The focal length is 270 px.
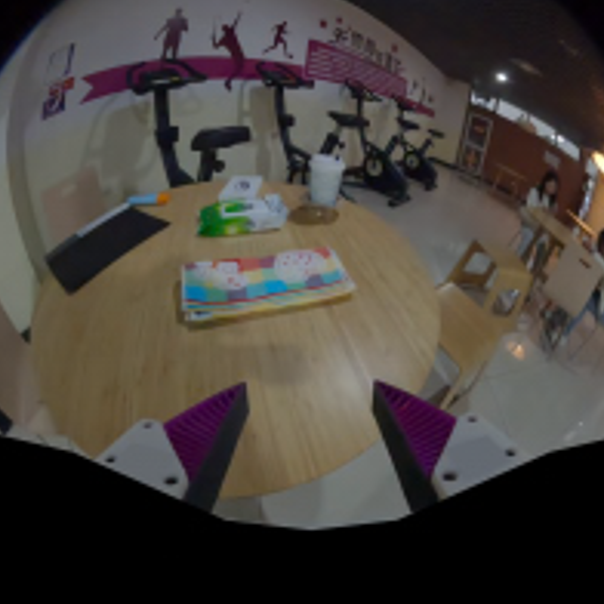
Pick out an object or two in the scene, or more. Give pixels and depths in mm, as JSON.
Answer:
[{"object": "round wooden table", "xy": [137, 359], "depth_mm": 317}, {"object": "black laptop", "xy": [103, 244], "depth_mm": 501}, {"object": "white cup", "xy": [325, 180], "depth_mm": 610}]

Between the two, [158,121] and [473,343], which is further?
[158,121]

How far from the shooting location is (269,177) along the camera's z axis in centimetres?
268.9

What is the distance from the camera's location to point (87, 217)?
40.63 inches

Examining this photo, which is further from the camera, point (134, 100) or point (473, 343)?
point (134, 100)

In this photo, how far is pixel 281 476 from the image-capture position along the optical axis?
23.0 cm

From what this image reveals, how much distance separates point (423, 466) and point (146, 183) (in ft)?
7.692

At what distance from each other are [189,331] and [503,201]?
6699 millimetres

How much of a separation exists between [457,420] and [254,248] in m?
0.505

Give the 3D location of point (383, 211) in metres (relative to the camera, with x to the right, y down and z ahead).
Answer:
(0.960, -1.065, 2.950)

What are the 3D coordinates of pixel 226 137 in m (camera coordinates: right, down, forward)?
(-0.341, -0.719, 0.995)

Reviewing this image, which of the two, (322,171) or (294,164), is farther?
(294,164)

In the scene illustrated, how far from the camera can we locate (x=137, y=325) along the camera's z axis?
0.362m

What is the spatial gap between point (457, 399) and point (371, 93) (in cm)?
347.4

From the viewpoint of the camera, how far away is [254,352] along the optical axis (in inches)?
13.76

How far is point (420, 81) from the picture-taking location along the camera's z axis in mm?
3599

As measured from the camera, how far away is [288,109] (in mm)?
2273

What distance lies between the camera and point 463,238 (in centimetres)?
268.3
